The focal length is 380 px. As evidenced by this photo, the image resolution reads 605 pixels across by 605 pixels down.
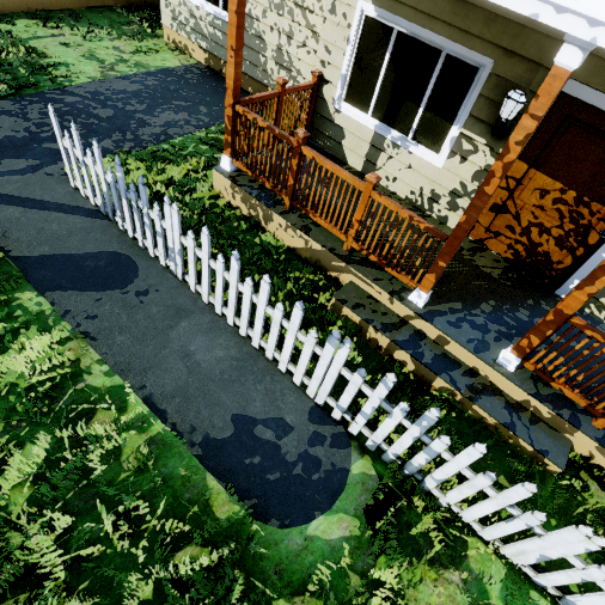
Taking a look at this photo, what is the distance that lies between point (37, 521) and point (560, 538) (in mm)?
3849

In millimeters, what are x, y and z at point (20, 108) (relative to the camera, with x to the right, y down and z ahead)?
(-4522, -3139, 6404)

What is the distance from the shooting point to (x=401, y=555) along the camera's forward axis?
3.14 meters

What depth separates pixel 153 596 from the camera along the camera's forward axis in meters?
2.89

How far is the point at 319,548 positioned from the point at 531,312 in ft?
12.4

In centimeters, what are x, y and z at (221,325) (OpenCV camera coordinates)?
(-91, 27, 443)

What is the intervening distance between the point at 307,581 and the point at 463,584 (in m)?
1.31

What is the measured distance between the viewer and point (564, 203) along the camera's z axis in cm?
465

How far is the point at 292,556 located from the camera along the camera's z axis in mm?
3175

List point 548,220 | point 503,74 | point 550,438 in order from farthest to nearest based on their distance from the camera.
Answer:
point 548,220 > point 503,74 > point 550,438

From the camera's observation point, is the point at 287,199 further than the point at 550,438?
Yes

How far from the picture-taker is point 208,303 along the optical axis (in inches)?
180

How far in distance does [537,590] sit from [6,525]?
169 inches

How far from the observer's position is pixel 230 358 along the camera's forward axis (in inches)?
165

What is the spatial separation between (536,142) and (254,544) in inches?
207

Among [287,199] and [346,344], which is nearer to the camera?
[346,344]

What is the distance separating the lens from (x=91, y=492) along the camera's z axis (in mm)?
3218

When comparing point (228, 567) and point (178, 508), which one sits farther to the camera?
point (178, 508)

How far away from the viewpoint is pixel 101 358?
393cm

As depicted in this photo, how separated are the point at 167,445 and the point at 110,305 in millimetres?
1737

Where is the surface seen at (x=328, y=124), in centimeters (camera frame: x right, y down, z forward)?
(44, -291, 625)

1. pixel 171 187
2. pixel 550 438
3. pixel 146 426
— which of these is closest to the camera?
pixel 146 426

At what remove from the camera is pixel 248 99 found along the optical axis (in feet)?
16.6
